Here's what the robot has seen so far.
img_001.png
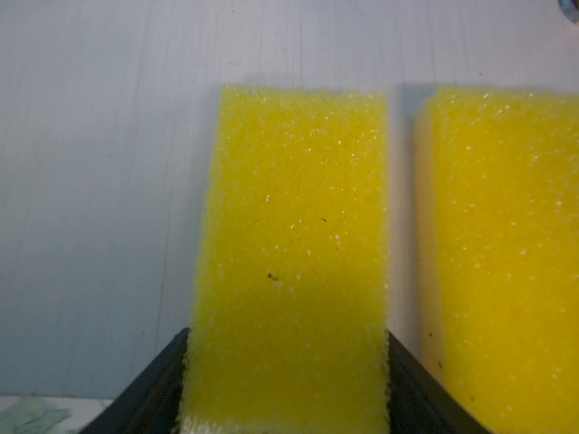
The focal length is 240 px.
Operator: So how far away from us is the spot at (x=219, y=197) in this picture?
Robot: approximately 9.0 cm
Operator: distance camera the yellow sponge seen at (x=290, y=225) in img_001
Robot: approximately 8.9 cm
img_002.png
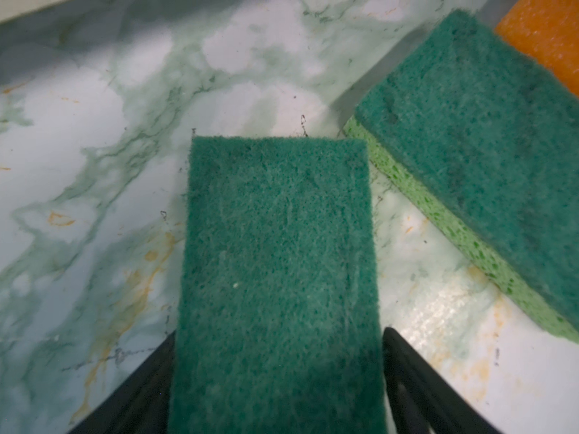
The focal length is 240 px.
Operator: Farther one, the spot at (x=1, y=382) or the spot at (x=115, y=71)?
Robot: the spot at (x=115, y=71)
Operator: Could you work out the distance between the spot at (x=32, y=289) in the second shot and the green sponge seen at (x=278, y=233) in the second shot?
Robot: approximately 10.9 cm
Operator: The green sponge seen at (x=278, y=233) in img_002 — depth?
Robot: approximately 8.7 cm
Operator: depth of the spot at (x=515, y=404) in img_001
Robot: approximately 8.2 cm
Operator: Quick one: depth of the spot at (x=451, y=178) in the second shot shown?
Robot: approximately 9.1 cm
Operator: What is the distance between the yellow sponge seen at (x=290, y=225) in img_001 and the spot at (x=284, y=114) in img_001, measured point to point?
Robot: approximately 4.2 cm
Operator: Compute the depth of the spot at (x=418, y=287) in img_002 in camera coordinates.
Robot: approximately 10.6 cm
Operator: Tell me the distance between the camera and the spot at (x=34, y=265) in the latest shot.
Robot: approximately 10.4 cm
